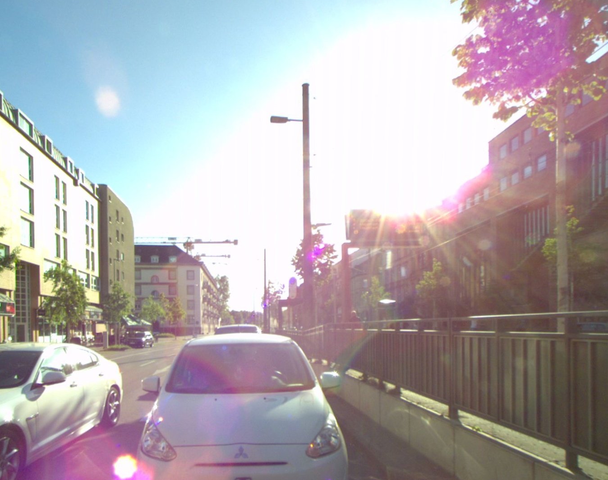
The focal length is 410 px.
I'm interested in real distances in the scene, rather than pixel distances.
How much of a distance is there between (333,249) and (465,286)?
41.9m

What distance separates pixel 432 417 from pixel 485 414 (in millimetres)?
856

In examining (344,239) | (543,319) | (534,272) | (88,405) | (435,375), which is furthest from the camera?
(534,272)

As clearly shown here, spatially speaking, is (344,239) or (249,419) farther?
(344,239)

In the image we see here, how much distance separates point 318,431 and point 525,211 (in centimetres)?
4861

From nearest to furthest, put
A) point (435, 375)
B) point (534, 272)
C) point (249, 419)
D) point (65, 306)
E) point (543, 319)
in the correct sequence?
point (249, 419) → point (435, 375) → point (65, 306) → point (543, 319) → point (534, 272)

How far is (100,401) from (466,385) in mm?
4907

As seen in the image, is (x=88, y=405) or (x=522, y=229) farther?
(x=522, y=229)

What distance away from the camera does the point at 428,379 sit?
443cm

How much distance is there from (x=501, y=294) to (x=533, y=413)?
4281cm

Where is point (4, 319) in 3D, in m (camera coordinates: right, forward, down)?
(-22.68, 27.55, 5.64)

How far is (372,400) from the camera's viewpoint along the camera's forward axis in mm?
5673

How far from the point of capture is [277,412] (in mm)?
3224

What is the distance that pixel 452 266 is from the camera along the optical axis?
56863 millimetres

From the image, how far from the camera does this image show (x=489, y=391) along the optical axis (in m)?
3.37

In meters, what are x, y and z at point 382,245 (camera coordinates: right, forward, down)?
(1.56, 9.13, 0.18)

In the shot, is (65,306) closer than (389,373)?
No

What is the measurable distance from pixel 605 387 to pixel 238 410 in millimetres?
2416

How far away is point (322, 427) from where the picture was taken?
3.10 meters

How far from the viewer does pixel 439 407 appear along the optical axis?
4171 millimetres

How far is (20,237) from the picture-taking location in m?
30.0

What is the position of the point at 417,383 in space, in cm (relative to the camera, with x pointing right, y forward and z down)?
(125, 460, 161)

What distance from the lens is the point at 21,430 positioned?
350 cm
